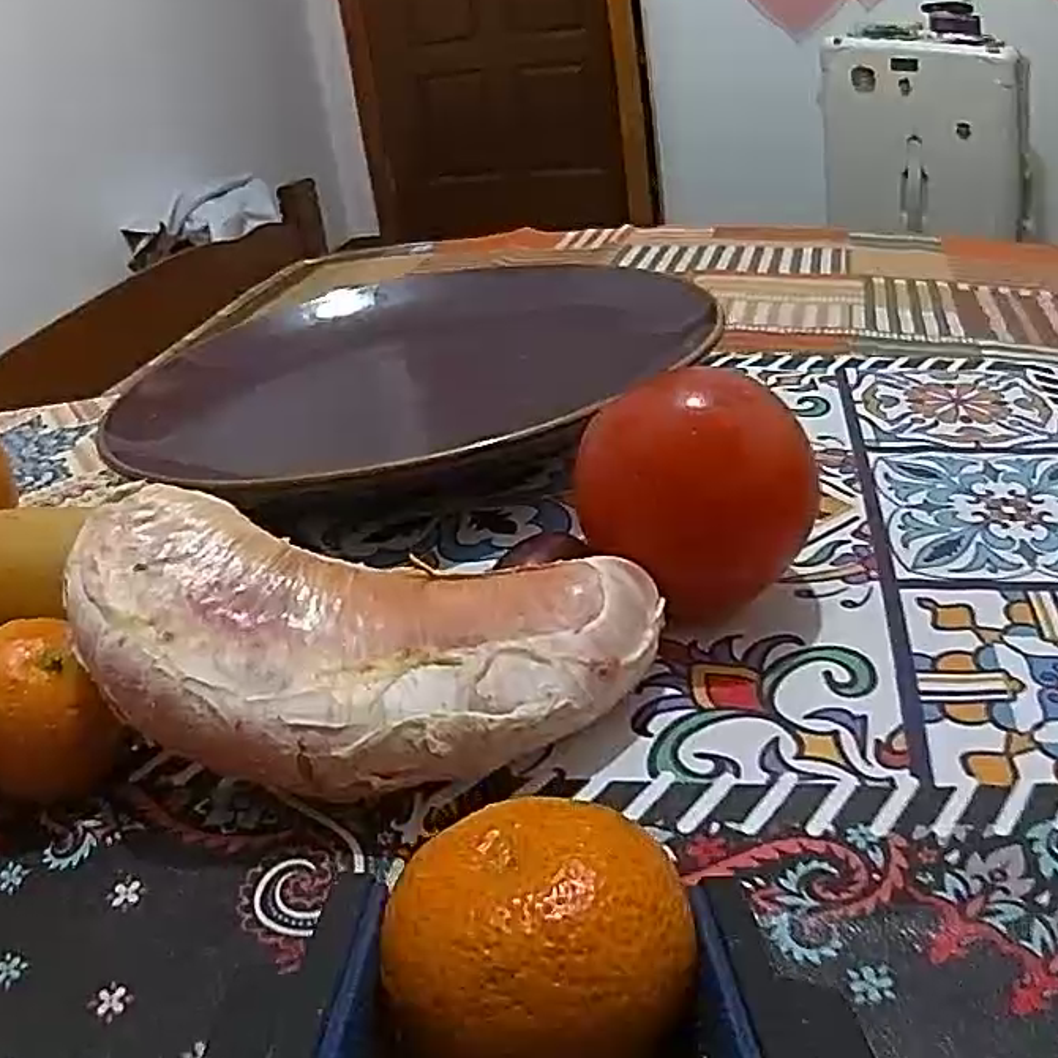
Operator: in this photo, which way does the purple plate at (428,375) have to slide to end up at the red tomato at (692,474): right or left?
Robot: right
Operator: Depth check: is the red tomato at (692,474) closer to or farther from the camera than the purple plate at (428,375) is? Answer closer or farther.
Robot: closer
Operator: Is the red tomato at (692,474) too wide to go between the gripper's fingers at their full opening of 2cm? True or false?
Robot: true
